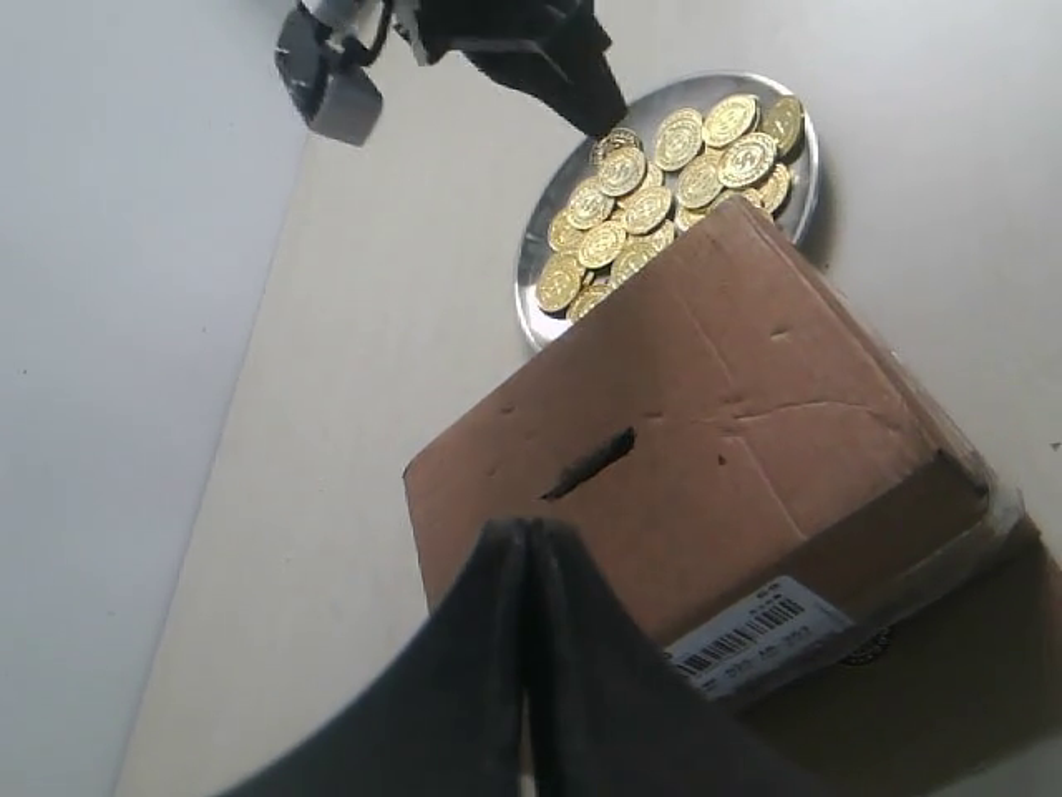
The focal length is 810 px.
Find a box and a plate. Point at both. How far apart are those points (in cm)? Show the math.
Box: at (769, 493), depth ~ 25.5 cm
Plate: at (699, 92), depth ~ 49.1 cm
Gap across the image ~ 20.4 cm
Depth gap = 49.1 - 25.5 = 23.6 cm
Distance = sqrt(gap across the image**2 + depth gap**2) = sqrt(20.4**2 + 23.6**2) = 31.2 cm
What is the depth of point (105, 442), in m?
0.647
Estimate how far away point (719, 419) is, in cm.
27.7
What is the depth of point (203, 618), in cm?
62.2
